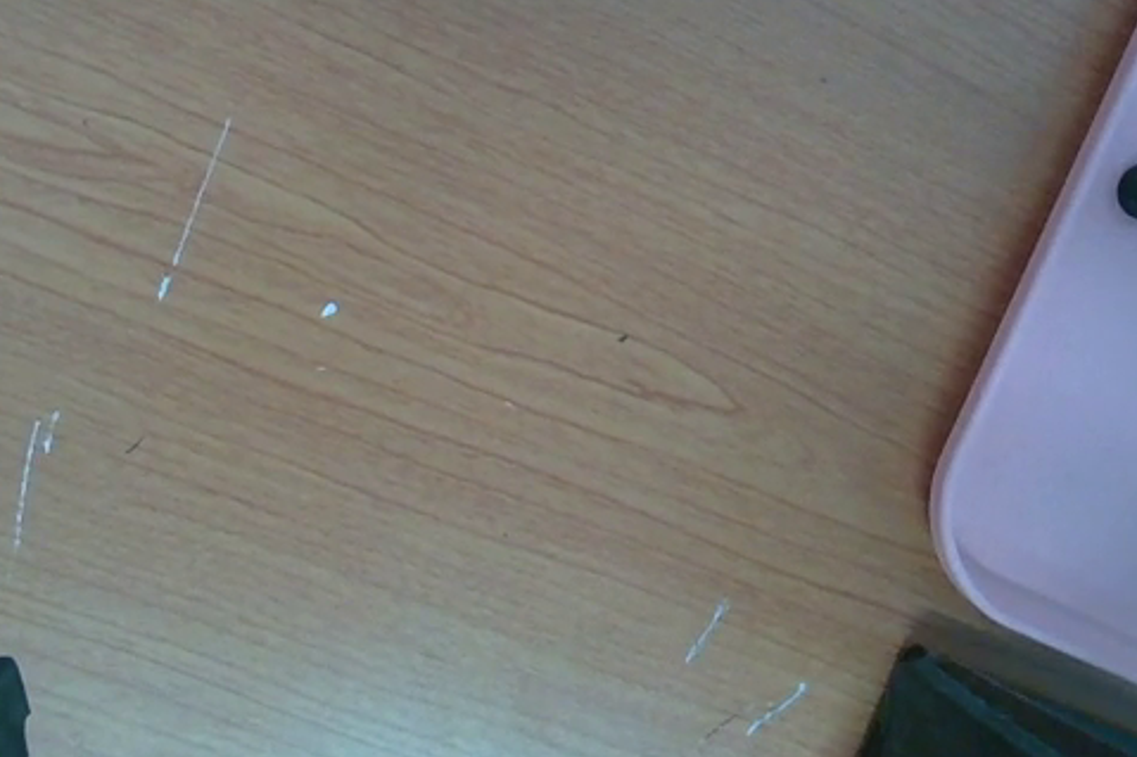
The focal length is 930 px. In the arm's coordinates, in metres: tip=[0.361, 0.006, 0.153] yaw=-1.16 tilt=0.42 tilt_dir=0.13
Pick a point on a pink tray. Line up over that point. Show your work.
Pink tray: pixel (1078, 471)
Where the gripper would land: (388, 501)
Gap right in the picture ≈ 0.189 m
Gap up in the picture ≈ 0.005 m
Picture right, in the arm's axes = (cos(yaw), sin(yaw)) = (cos(-1.16), sin(-1.16)) = (0.399, -0.917)
Picture up, in the arm's axes = (-sin(yaw), cos(yaw)) = (0.917, 0.399)
Move = gap right × picture right + gap up × picture up = 0.189 × (0.399, -0.917) + 0.005 × (0.917, 0.399) = (0.080, -0.171) m
Target = tip + move = (0.361, 0.006) + (0.080, -0.171) = (0.441, -0.165) m
Length of the move = √(0.080² + (-0.171)²) = 0.189 m
Lined up before moving (within 0.02 m)? 0.189 ≥ 0.02, so no
